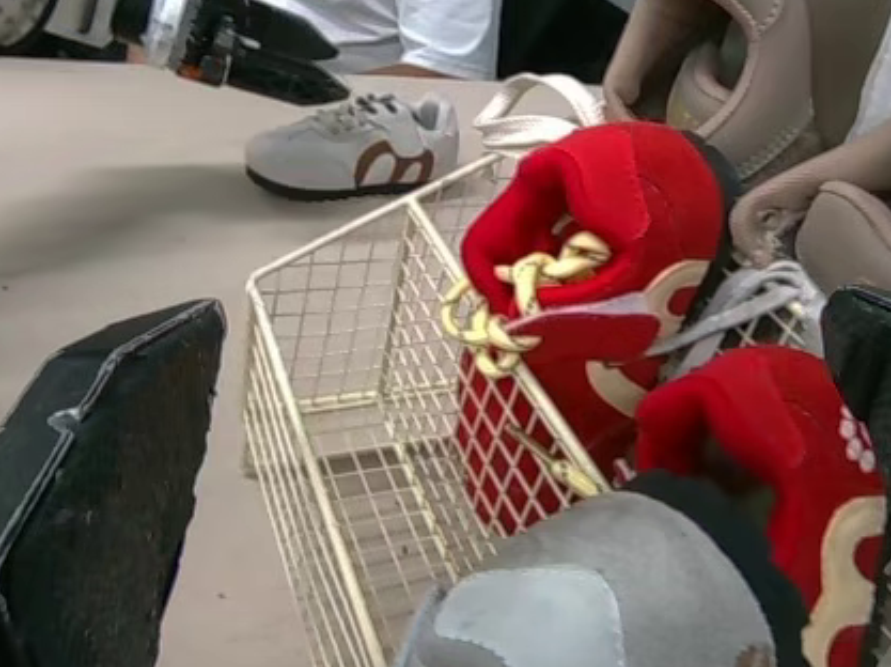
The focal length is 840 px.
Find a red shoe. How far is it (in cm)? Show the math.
Position in the image: (766, 400)
Opposite edges: (704, 367), (864, 647)
Span in the image = √((864 − 704)² + (647 − 367)²) = 322 px
Actual span ≈ 7.3 cm
Depth = focal length × actual span / span in the image = 840 × 7.3 / 322 = 19.0 cm
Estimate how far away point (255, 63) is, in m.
0.480
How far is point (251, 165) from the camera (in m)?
0.562
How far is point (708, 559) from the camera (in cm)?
15.1
